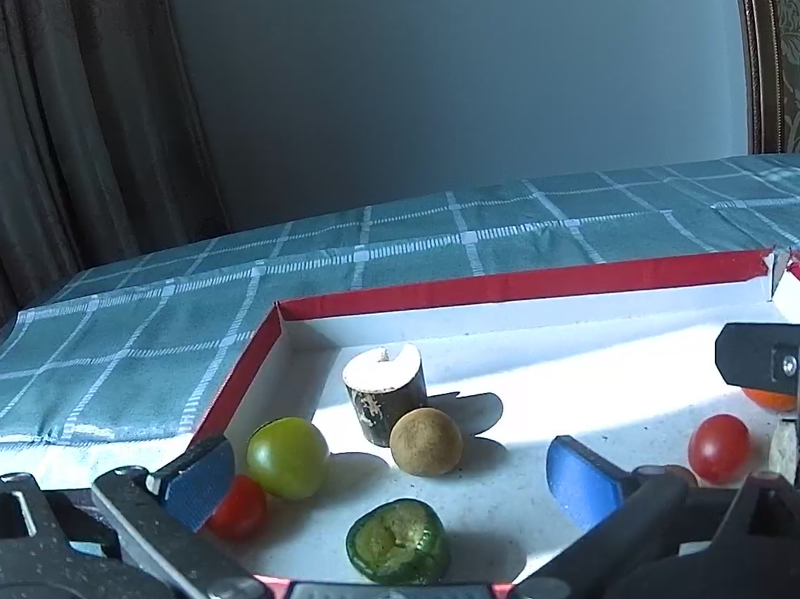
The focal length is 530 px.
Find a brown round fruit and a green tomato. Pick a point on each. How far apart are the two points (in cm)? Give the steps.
Brown round fruit: at (426, 446), depth ≈ 20.0 cm
Green tomato: at (286, 459), depth ≈ 19.9 cm
Offset in the image plane ≈ 5.6 cm
Depth offset = 20.0 − 19.9 = 0.1 cm
Total distance = √(offset in the image plane² + depth offset²) = √(5.6² + 0.1²) = 5.6 cm
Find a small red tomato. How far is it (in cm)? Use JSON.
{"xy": [720, 443], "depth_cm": 16.8}
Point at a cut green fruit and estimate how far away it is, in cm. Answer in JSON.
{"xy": [399, 545], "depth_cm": 15.6}
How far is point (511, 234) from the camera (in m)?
0.43
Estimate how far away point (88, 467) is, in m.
0.25
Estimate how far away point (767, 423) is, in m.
0.19
